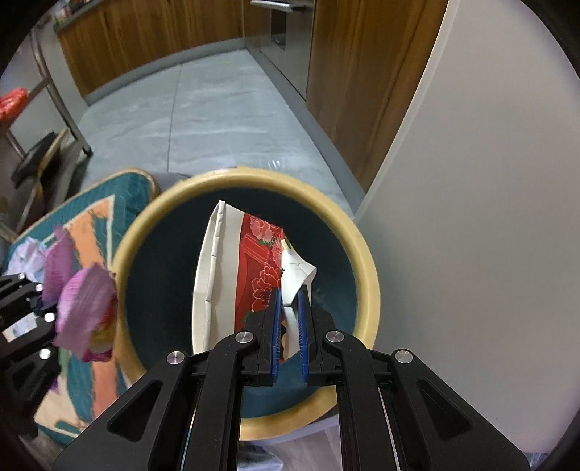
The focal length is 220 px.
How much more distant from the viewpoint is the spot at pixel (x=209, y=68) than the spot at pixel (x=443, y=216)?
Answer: ~78.6 centimetres.
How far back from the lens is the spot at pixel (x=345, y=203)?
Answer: ~53.3 centimetres.
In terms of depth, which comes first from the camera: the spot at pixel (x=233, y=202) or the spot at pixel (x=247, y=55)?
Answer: The spot at pixel (x=233, y=202).
